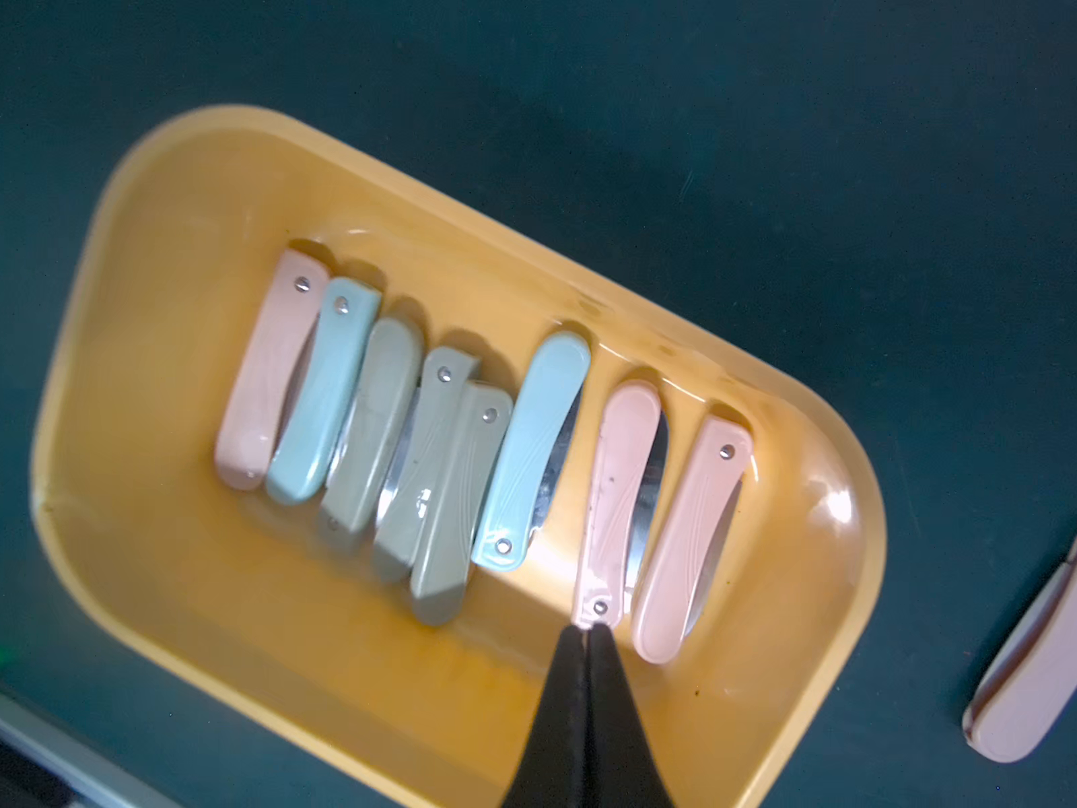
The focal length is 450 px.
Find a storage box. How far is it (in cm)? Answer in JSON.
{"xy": [198, 570], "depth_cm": 17.3}
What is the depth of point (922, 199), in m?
0.171
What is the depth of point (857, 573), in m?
0.125
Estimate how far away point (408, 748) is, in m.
0.155
